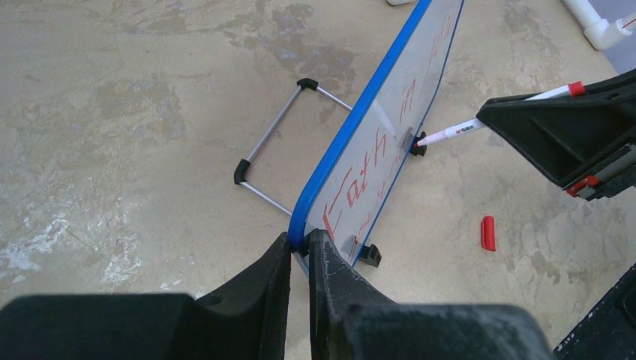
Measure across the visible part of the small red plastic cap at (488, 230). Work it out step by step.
Actual span ~ 4.1 cm
Edges: (488, 216), (488, 250)
Span in the image = 250 - 216 = 34 px
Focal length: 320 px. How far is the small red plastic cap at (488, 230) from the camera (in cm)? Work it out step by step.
Distance from the camera = focal length * actual span / span in the image = 320 * 4.1 / 34 = 38.6 cm
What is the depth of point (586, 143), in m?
0.22
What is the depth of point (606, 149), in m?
0.21
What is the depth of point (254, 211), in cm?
32.4
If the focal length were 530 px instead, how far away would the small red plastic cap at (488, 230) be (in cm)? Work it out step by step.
Distance from the camera = focal length * actual span / span in the image = 530 * 4.1 / 34 = 63.9 cm
